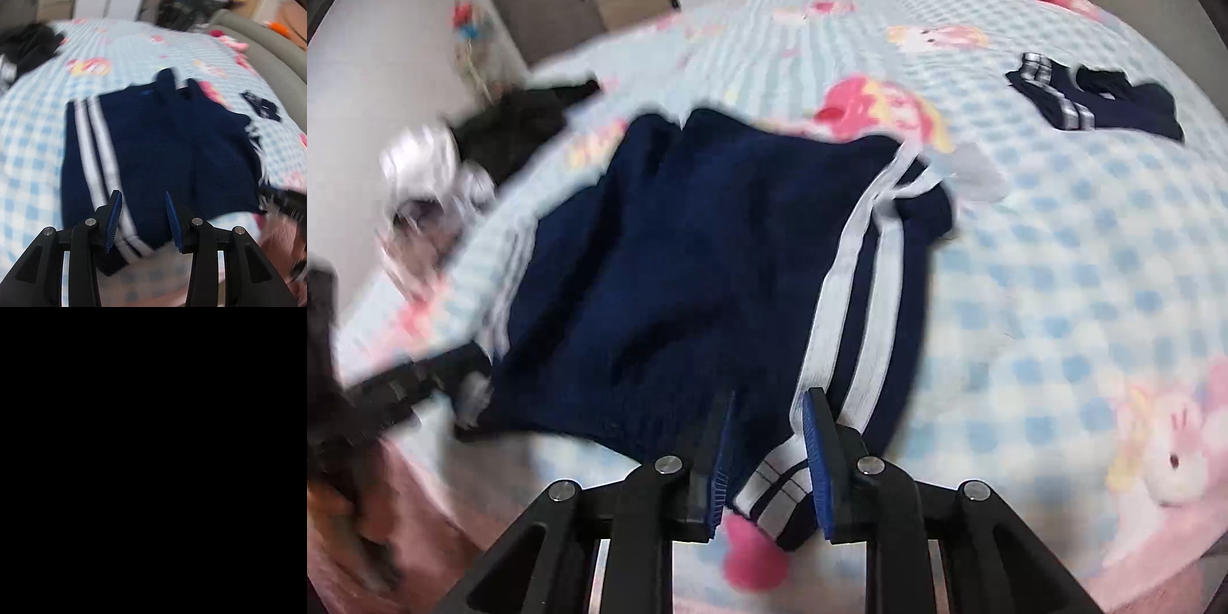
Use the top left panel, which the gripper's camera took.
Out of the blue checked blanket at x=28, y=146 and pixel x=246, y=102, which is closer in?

The blue checked blanket at x=28, y=146

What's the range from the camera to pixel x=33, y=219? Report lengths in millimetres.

84mm

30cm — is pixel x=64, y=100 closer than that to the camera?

Yes

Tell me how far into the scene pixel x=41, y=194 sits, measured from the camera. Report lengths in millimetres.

101mm

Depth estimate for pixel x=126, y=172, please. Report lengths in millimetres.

128mm

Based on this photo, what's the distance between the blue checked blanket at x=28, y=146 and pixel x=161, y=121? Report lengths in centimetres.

16.2cm

